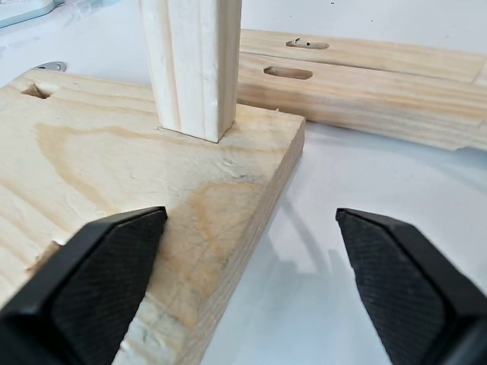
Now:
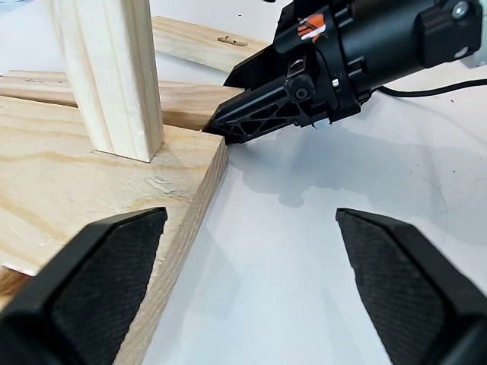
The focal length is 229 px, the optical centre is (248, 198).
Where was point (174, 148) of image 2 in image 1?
[246, 129]
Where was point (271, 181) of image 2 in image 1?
[359, 177]
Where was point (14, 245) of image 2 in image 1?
[68, 220]
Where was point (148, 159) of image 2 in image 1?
[216, 139]
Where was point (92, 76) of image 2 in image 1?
[169, 30]
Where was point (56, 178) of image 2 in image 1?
[120, 153]
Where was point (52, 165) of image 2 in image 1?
[118, 140]
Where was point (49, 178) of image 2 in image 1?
[113, 152]
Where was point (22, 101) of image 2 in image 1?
[96, 79]
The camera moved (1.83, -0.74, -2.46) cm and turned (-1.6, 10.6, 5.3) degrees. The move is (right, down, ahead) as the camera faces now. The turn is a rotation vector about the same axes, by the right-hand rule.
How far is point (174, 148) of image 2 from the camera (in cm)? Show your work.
Match in image 1: (246, 129)
Lens distortion: small
With the camera's turn undone = (246, 129) rotated by (1.6, -10.6, -5.3) degrees = (196, 123)
Parallax in y = 123 - 148 = -25 px
Pixels from centre = 123 - 198 = -75 px
Depth = (focal length * move down - pixels from centre * move ahead) / parallax = (229 * (-0.74) - (-75) * (-2.46)) / (-25) = (-169.46 - 184.5) / (-25) = -353.96 / (-25) = 14.2 cm
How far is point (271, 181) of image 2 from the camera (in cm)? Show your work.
Match in image 1: (359, 177)
Lens distortion: small
With the camera's turn undone = (359, 177) rotated by (1.6, -10.6, -5.3) degrees = (308, 164)
Parallax in x = 308 - 271 = 37 px
Pixels from centre = 308 - 248 = 60 px
Depth = (focal length * move right - pixels from centre * move ahead) / parallax = (229 * 1.83 - 60 * (-2.46)) / 37 = (419.07 - (-147.6)) / 37 = 566.67 / 37 = 15.3 cm
